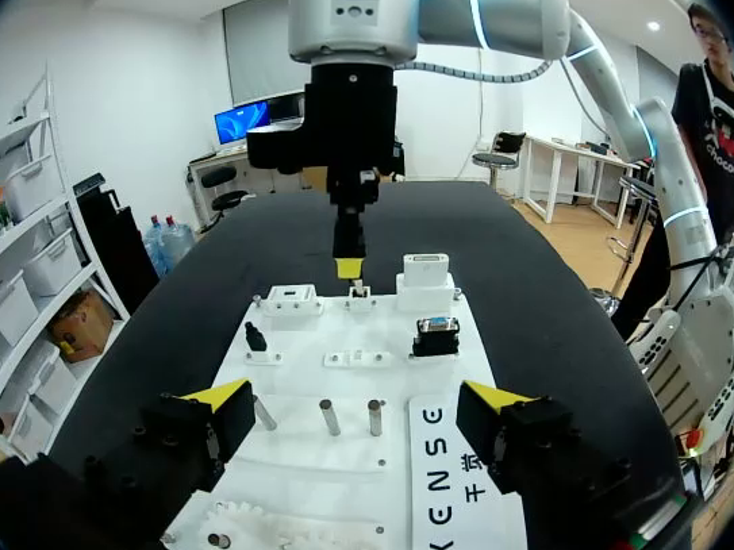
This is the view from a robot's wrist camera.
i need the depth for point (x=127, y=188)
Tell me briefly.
Roughly 58.9 inches.

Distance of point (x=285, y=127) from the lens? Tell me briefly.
7.2 inches, roughly.

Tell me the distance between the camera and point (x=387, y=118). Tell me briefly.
Maybe 7.0 inches.

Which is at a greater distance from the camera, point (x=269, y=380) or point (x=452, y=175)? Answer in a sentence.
Point (x=452, y=175) sits farther back.

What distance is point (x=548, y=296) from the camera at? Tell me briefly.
Roughly 12.0 inches from the viewpoint.

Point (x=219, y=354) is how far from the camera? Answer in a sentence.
It's about 10.4 inches away.

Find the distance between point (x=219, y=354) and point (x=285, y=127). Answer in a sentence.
I'd say 9.1 inches.

